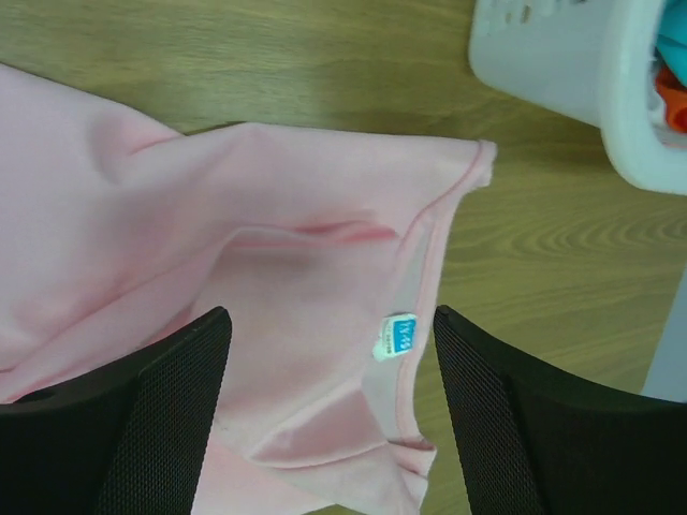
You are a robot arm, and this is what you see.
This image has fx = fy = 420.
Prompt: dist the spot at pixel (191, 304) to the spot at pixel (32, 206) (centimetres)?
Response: roughly 6.4 centimetres

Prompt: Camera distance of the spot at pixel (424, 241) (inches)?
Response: roughly 8.9 inches

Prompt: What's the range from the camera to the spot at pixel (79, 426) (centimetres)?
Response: roughly 6.7 centimetres

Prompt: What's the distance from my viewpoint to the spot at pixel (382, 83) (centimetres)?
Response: roughly 18.8 centimetres

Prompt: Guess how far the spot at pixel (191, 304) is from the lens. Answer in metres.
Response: roughly 0.167 metres

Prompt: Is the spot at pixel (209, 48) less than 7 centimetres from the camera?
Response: no

